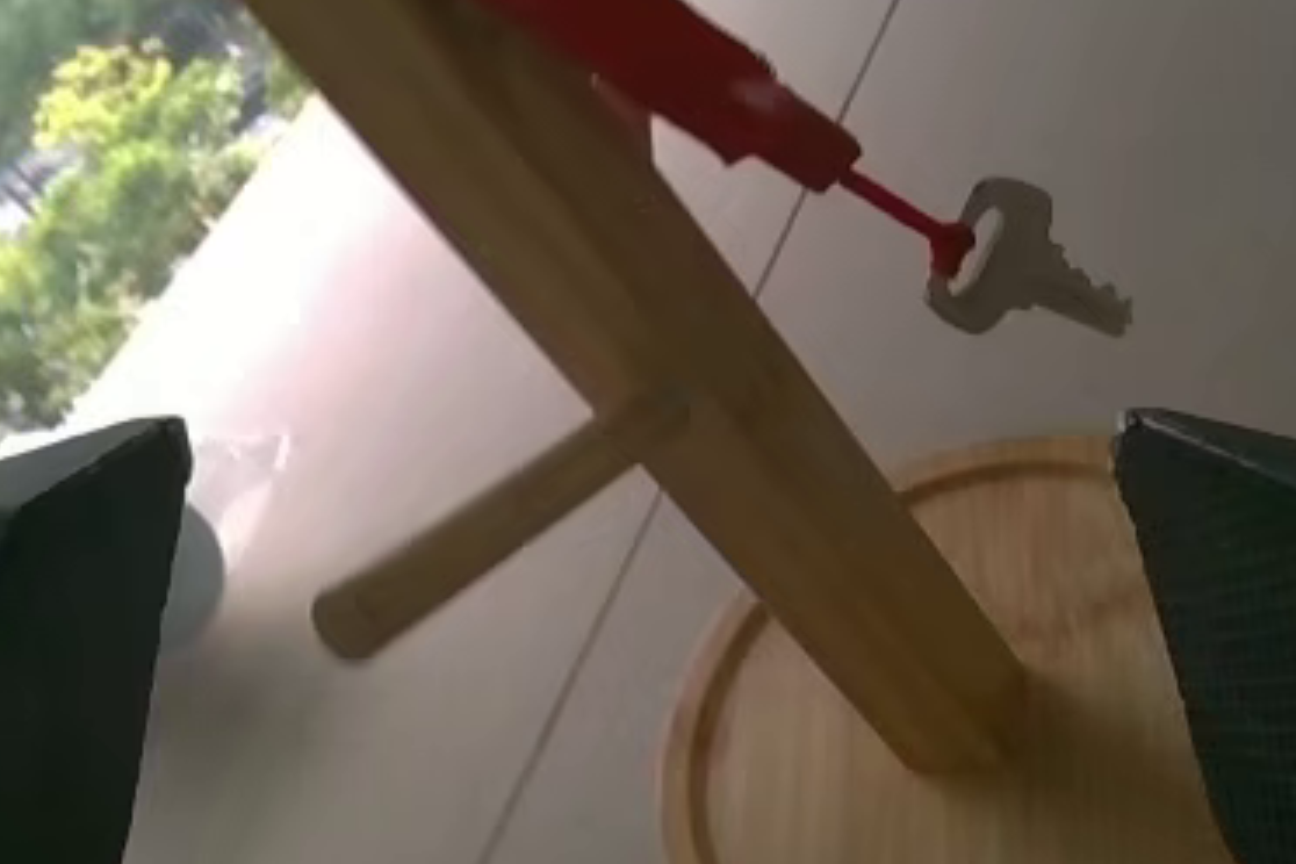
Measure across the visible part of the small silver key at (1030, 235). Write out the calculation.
True size ≈ 1.7 cm
Edges: (1029, 309), (1032, 187)
Size in the image = sqrt((1032 - 1029)^2 + (309 - 187)^2) = 122 px
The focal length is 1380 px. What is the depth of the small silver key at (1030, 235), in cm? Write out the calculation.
Distance from the camera = focal length * true size / size in the image = 1380 * 1.7 / 122 = 19.2 cm
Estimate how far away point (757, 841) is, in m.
0.252
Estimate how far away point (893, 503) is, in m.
0.220
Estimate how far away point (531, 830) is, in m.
0.302
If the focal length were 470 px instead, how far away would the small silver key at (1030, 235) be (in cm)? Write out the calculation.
Distance from the camera = focal length * true size / size in the image = 470 * 1.7 / 122 = 6.5 cm
